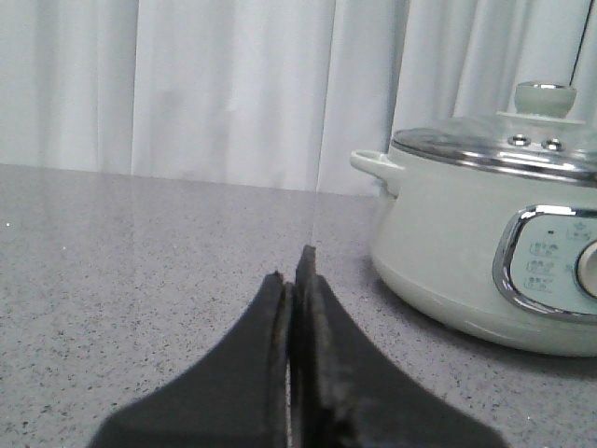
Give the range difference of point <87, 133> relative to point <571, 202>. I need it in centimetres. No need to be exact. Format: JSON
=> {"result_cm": 47}
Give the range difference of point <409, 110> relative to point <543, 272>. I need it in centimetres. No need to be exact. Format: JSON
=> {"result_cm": 46}
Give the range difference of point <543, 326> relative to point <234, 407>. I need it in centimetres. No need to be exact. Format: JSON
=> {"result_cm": 24}
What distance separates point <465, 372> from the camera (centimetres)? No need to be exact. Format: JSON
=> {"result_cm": 31}
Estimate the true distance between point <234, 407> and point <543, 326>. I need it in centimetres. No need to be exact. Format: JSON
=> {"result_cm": 30}
